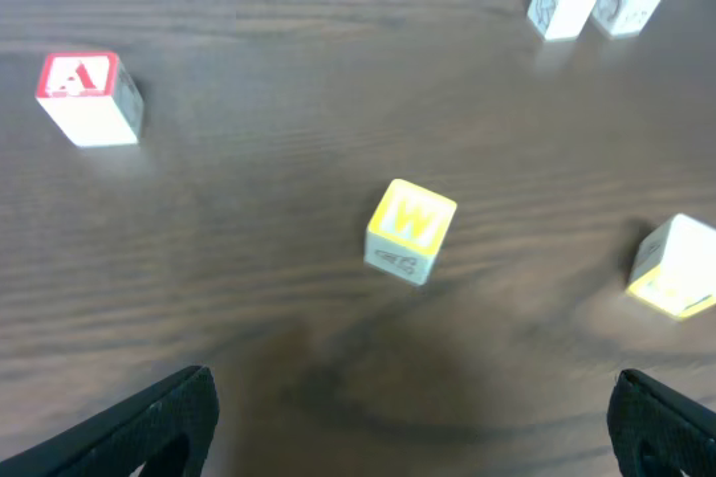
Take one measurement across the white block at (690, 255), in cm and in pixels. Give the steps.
True size ~ 4.4 cm
Edge pixels: (663, 311), (706, 225)
Size in pixels = sqrt((706 - 663)**2 + (311 - 225)**2) = 96 px
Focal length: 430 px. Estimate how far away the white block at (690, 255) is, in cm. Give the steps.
Depth = focal length * true size / size in pixels = 430 * 4.4 / 96 = 19.7 cm
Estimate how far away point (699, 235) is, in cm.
19.4
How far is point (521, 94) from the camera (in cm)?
26.9
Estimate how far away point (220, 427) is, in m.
0.161
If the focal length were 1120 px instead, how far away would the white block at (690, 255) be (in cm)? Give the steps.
Depth = focal length * true size / size in pixels = 1120 * 4.4 / 96 = 51.3 cm
